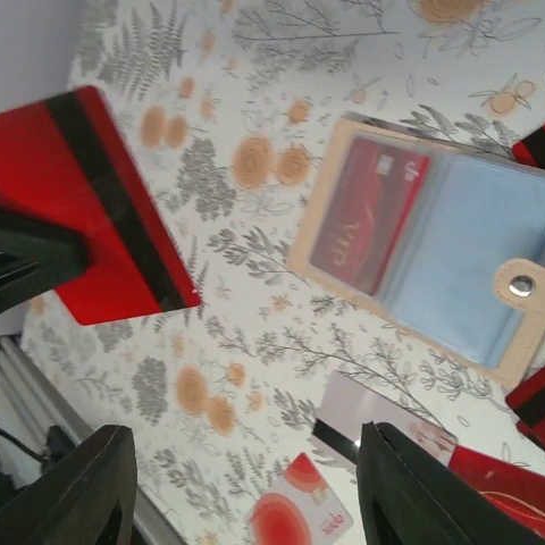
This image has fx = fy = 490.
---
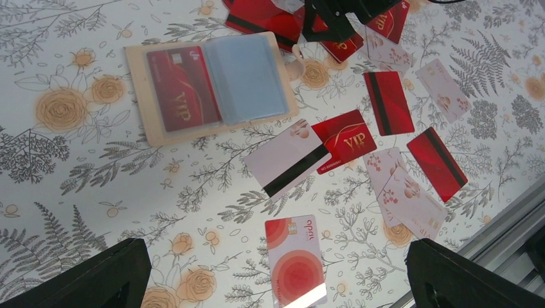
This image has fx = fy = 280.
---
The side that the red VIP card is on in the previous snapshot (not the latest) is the right.
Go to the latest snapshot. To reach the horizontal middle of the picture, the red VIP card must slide right.
